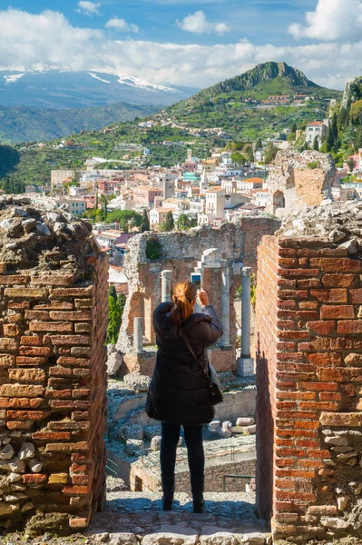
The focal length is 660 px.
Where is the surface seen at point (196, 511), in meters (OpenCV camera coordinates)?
(0.12, 1.82, 5.04)

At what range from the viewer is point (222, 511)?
16.9 ft

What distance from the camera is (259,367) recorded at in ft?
17.2

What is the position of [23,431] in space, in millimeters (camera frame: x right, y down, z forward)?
(-1018, 1027, 4281)

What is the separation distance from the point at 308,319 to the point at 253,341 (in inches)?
836

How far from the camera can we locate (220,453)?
12.0 metres

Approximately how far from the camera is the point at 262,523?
478 cm

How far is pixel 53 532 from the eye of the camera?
4305 millimetres

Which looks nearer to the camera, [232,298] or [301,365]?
[301,365]

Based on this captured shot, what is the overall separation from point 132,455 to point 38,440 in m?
8.70

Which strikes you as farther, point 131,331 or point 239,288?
point 239,288

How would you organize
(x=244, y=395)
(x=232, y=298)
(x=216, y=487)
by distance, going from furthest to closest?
1. (x=232, y=298)
2. (x=244, y=395)
3. (x=216, y=487)

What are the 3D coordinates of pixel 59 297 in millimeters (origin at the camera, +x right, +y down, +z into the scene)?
(-775, 159, 4230)

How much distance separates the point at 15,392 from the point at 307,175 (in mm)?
30518

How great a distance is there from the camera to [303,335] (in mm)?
4254

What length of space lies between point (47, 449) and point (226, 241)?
848 inches

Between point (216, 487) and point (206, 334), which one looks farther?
point (216, 487)

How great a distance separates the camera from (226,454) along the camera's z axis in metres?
12.0

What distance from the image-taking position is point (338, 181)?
239 ft

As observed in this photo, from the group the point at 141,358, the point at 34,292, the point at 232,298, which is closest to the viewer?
the point at 34,292

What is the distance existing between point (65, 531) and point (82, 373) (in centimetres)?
105

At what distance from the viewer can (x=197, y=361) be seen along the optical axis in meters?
4.64

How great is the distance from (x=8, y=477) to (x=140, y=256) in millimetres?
19267
